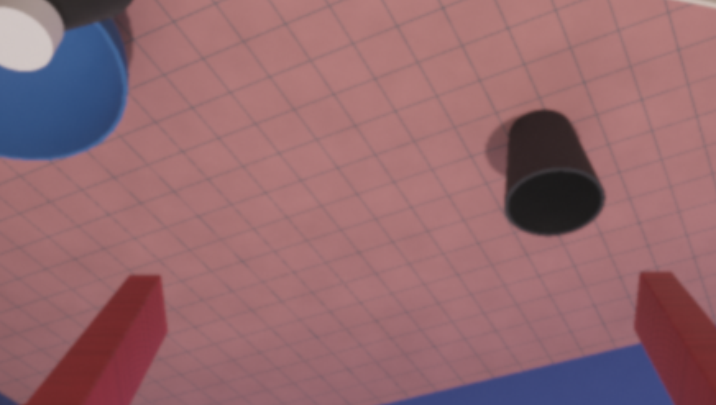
From where this photo was taken, how far away is the spot at (496, 377), in centimeters? No need to be exact.
86 centimeters

How far off is the spot at (496, 377) from the cup at (554, 191), in centimeters? No need to be exact.
35 centimeters

Depth of the spot at (55, 215) from the viewer, in centimeters? No need to be exact.
69 centimeters

What's the distance to the cup at (554, 191) from the camera position, in centimeters? No need to be exact.
58 centimeters

Length of the straight line joining the spot at (302, 154) and the spot at (55, 215), in centimeters? No need to be exact.
24 centimeters

How much more distant than the spot at (302, 154) is the spot at (291, 328), in centimeters? No need to be exact.
19 centimeters

